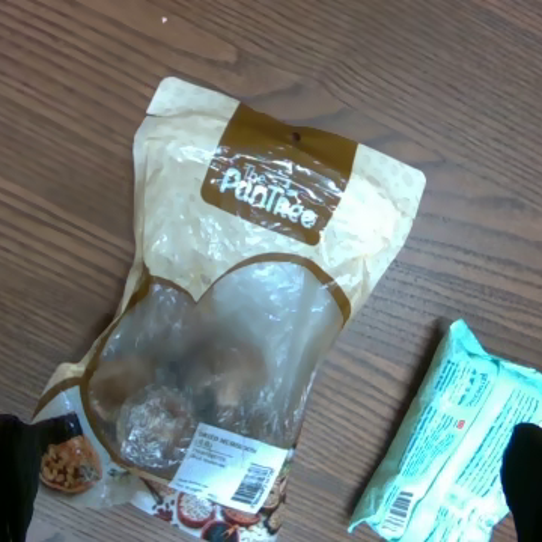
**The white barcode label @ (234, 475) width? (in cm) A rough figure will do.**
Close to 5 centimetres.

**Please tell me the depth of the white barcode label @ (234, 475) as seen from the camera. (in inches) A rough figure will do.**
Around 9 inches.

